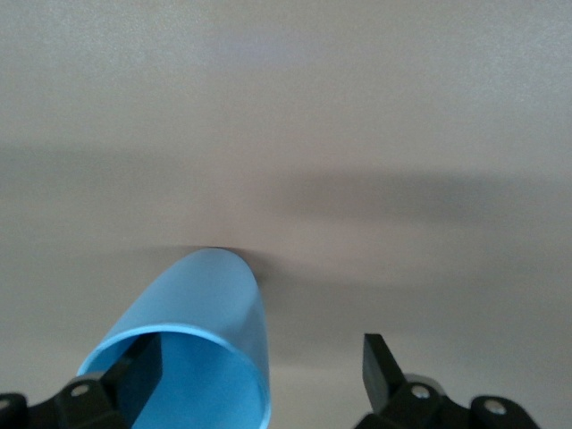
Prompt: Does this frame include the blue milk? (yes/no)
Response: no

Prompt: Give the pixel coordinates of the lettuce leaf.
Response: This photo doesn't show any lettuce leaf.

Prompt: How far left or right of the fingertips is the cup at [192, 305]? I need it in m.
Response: 0.029 m left

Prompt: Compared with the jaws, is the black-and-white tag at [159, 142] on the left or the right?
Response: I can't answer that: there isn't a black-and-white tag in the photo.

